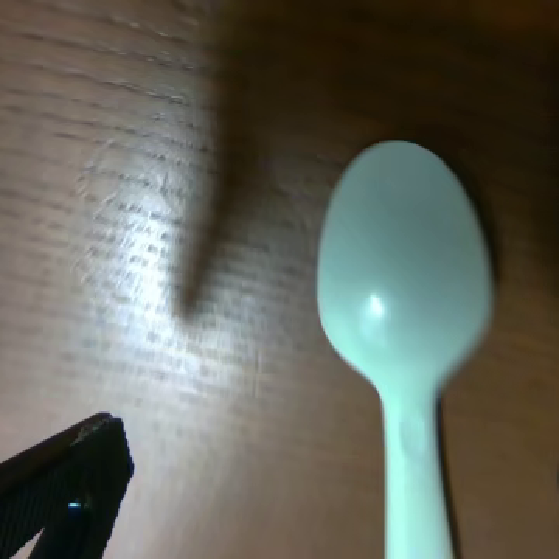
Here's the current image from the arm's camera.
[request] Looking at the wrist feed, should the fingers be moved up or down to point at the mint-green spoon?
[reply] up
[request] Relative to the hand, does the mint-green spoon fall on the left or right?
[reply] right
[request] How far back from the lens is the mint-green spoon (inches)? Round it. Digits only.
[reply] 4
